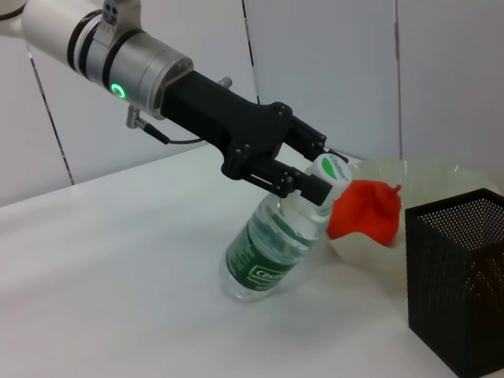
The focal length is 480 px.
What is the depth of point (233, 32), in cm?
95.4
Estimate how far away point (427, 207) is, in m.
0.367
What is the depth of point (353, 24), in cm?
69.9
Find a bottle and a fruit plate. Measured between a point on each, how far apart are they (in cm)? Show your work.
Bottle: at (286, 228), depth ≈ 39.4 cm
Fruit plate: at (428, 181), depth ≈ 58.9 cm
Difference across the image ≈ 19.0 cm
Depth difference = 58.9 - 39.4 = 19.5 cm
Total distance = √(difference across the image² + depth difference²) = √(19.0² + 19.5²) = 27.2 cm
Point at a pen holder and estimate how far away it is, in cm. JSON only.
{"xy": [446, 316], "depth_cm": 34.7}
